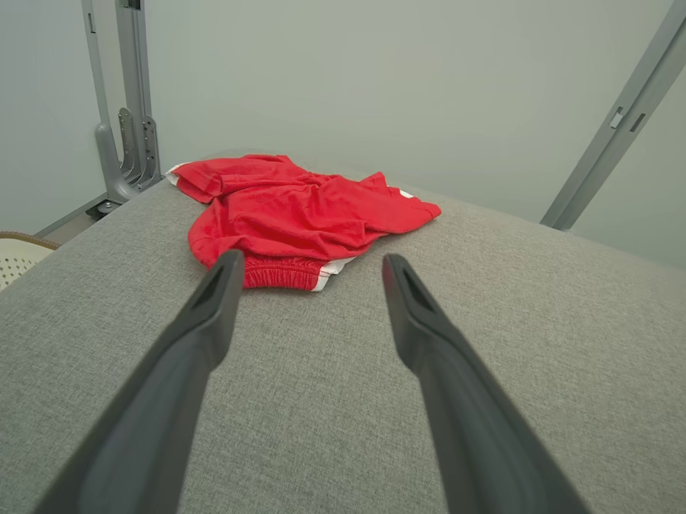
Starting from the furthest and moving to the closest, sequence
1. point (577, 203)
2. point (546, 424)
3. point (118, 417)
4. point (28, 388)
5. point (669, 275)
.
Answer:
point (577, 203) → point (669, 275) → point (546, 424) → point (28, 388) → point (118, 417)

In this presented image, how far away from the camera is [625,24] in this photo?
56.5cm

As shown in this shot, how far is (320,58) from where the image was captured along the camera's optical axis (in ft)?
2.034

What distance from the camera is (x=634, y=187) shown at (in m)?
0.704

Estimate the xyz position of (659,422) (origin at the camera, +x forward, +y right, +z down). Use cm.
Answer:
(25.5, 21.7, 11.3)

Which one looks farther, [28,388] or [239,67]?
[239,67]

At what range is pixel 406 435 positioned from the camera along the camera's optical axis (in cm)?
20.9

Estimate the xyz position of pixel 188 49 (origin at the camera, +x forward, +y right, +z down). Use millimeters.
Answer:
(619, -294, -399)

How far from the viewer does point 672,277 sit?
1.403 feet

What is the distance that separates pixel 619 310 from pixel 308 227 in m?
0.297

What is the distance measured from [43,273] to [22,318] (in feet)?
0.151

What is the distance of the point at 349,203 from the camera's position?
1.056 ft

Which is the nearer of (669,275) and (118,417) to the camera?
(118,417)

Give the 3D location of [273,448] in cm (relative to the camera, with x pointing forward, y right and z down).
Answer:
(18.8, -3.8, 10.4)

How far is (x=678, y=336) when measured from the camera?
33.3 cm

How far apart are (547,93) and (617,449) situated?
60.2cm

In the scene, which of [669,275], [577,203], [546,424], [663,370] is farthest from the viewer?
[577,203]

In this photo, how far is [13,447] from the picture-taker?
148 millimetres

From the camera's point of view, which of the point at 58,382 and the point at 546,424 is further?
the point at 546,424

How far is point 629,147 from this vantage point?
66.7cm

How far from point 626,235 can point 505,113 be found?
1.206ft

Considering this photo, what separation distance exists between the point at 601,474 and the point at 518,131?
0.611 metres

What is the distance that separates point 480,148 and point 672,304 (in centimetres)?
42.2
